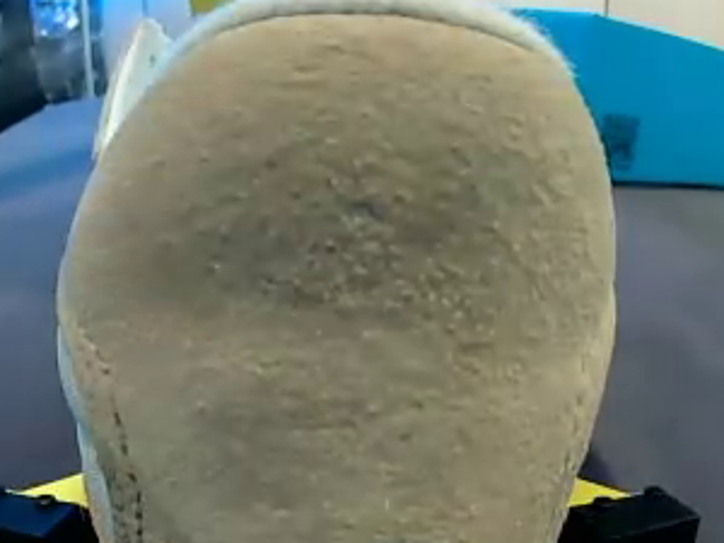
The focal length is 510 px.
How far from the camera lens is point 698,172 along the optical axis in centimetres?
41.2

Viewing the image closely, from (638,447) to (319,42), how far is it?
16.3cm

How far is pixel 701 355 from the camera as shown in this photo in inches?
7.50

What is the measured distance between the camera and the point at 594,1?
207.8cm

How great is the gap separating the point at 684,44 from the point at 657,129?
0.08 m

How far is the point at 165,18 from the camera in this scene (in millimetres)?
1731

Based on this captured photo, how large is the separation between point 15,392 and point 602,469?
0.687ft

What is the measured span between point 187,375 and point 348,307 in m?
0.02

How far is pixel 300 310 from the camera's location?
4.9cm

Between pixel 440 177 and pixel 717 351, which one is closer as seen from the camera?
pixel 440 177

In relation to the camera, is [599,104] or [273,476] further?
[599,104]

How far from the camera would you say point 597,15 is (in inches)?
12.94

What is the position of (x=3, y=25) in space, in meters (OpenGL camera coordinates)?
(-1.508, 1.077, -1.589)

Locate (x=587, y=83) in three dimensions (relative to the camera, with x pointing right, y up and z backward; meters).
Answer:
(0.182, 0.150, -0.359)

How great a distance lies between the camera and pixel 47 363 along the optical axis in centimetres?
17.4

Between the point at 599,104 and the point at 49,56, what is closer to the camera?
the point at 599,104

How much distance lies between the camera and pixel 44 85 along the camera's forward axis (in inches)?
69.54

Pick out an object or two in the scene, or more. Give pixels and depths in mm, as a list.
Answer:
- shoe (343, 343): 50 mm
